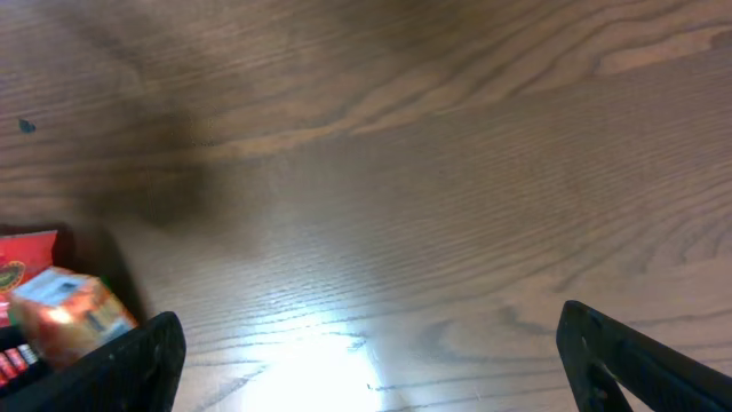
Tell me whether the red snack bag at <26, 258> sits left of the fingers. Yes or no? yes
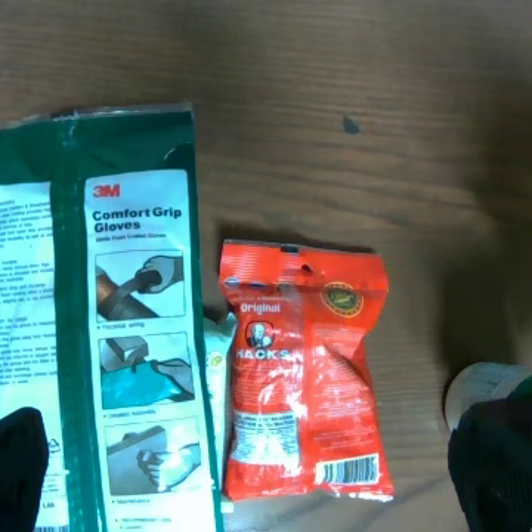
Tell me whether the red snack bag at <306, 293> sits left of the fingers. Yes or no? no
